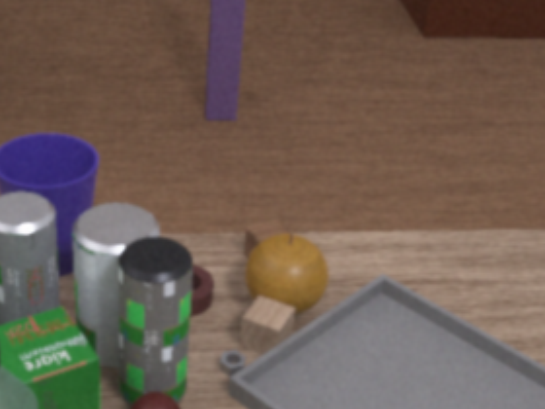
Report the depth value at the cube located at (265, 326). Use a full sentence.
=> The estimated depth of the cube located at (265, 326) from the camera is 78.2 cm.
closer to camera: the point at (254, 398) or the point at (405, 289)? Use a full sentence.
=> Looking at the point at (254, 398) and the point at (405, 289), the camera sits closer to the point at (254, 398).
From where this photo was taken, how far away is the point at (51, 339)? Tell me briefly.
=> The scene depth at the point at (51, 339) is 68.2 cm.
What distance is the point at (526, 207) from the camera at? Use a full sentence.
=> The point at (526, 207) lies at roughly 220.6 cm from the camera.
what is distance between the cube located at (265, 326) and the point at (51, 339)
Use a full sentence.
=> As the crow flies, the cube located at (265, 326) to the point at (51, 339) is 18.3 cm.
How much distance separates the camera from the point at (104, 287)? Use a full sentence.
=> The estimated depth of the point at (104, 287) from the camera is 72.0 cm.
Depth of the point at (285, 369) from the viewer? Use a full sentence.
=> The camera is separated from the point at (285, 369) by 78.5 cm.
Depth estimate for the point at (180, 252), please. Use a full sentence.
=> Looking through the camera, the point at (180, 252) is about 68.5 cm away.
